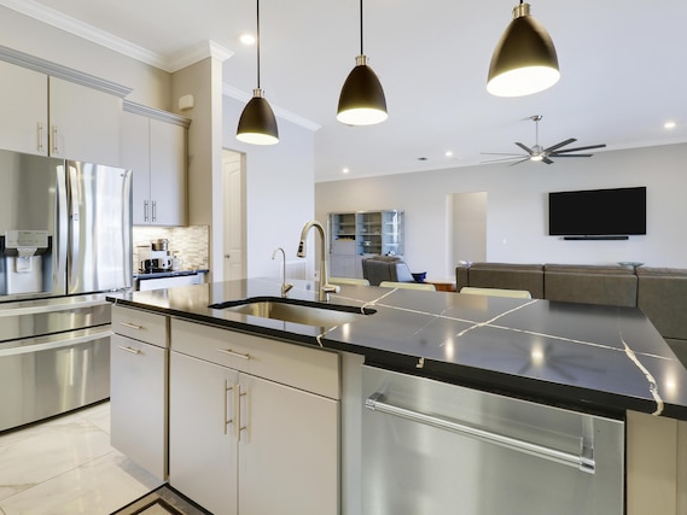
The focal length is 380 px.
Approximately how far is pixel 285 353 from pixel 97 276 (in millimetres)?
2137

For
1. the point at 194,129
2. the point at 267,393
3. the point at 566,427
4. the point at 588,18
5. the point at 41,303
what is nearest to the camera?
the point at 566,427

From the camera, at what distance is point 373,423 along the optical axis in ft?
3.60

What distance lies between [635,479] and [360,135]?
5836 millimetres

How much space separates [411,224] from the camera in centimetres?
892

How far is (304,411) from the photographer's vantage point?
4.07 ft

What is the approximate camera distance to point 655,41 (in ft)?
10.9

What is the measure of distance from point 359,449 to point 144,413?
1198 millimetres

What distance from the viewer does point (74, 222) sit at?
256 centimetres

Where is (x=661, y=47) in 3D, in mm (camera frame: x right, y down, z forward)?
(2821, -1868, 3422)

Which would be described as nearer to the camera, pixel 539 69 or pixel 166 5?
pixel 539 69

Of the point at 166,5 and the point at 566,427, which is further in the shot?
the point at 166,5

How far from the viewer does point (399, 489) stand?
1068 mm

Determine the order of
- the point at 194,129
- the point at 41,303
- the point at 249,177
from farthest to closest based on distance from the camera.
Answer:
1. the point at 249,177
2. the point at 194,129
3. the point at 41,303

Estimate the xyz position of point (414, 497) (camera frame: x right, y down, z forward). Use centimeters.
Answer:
(20, 66, 104)

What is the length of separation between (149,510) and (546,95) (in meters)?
5.29

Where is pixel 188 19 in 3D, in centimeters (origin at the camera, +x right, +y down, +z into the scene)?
(-122, -188, 296)

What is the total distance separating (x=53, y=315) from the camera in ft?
8.20

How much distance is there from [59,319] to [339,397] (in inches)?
92.3

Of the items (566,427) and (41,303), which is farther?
(41,303)

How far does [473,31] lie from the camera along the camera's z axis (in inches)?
125

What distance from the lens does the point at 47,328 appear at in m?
2.47

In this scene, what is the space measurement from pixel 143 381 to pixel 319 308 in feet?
3.01
